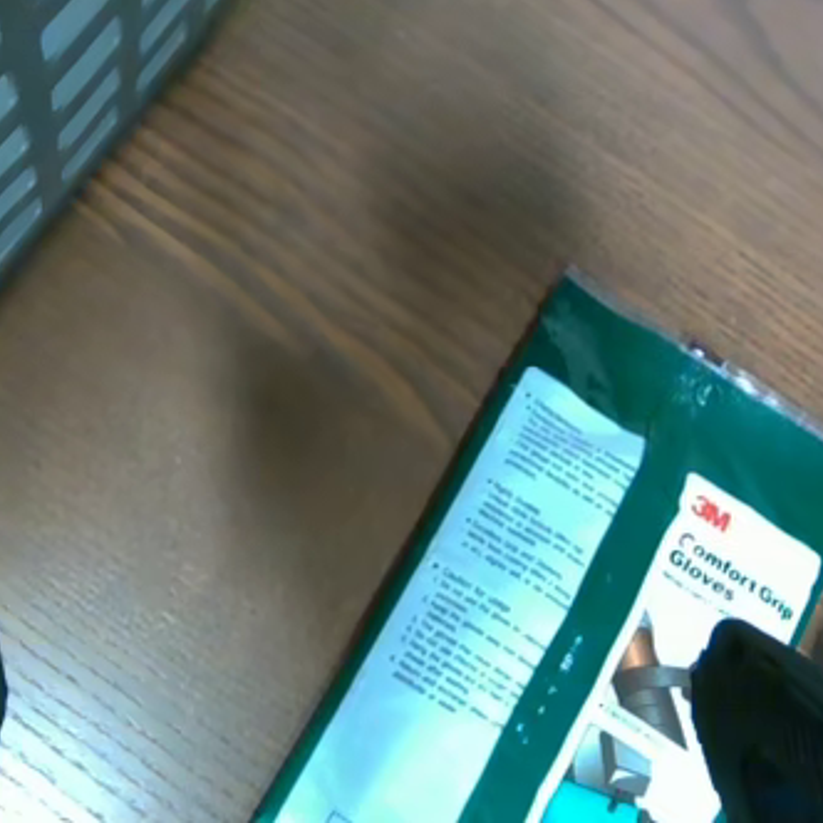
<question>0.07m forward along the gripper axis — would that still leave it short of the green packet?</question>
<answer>yep</answer>
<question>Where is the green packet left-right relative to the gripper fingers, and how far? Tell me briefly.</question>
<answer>0.11m right or so.</answer>
